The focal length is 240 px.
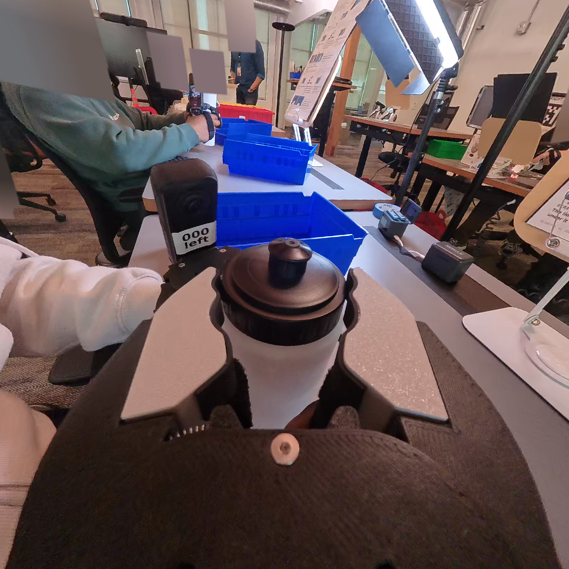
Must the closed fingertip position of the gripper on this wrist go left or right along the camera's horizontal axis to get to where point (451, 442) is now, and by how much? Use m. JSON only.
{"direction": "right", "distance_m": 0.040}

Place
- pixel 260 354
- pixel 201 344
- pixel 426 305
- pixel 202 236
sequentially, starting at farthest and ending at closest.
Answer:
pixel 426 305 > pixel 260 354 > pixel 202 236 > pixel 201 344

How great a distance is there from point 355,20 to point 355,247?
2.859 ft

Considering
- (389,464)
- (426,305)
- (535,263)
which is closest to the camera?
(389,464)

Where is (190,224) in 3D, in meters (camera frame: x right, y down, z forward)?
(-0.078, -0.050, 0.198)

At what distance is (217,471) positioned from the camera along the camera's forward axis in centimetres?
4.7

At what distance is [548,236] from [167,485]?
1.607ft

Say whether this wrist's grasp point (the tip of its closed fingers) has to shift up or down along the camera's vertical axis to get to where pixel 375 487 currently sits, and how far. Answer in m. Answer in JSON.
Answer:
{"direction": "down", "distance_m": 0.046}

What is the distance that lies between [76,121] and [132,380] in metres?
0.858

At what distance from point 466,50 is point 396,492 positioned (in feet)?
21.729

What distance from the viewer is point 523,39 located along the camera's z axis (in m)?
3.475

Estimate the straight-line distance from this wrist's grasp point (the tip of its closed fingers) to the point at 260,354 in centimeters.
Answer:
16.7

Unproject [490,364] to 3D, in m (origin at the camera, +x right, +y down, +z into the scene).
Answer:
(0.302, 0.117, 0.350)

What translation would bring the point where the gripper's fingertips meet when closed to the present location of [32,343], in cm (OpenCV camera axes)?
(-29.7, 7.8, 13.9)

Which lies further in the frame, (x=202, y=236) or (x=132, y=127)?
(x=132, y=127)

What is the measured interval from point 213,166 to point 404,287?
780mm

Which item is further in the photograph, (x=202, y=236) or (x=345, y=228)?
(x=345, y=228)

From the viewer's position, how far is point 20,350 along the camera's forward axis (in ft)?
0.938

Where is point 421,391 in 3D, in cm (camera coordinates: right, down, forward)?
(3.8, 3.0, 6.6)

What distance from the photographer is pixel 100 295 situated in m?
0.281

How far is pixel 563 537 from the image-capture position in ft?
0.689

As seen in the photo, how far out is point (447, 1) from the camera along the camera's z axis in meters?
3.930

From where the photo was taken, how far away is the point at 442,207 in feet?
9.030

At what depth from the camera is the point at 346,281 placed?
123 mm

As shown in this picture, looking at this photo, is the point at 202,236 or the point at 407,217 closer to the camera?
the point at 202,236

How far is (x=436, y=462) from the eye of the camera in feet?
0.169

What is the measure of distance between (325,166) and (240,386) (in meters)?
1.075
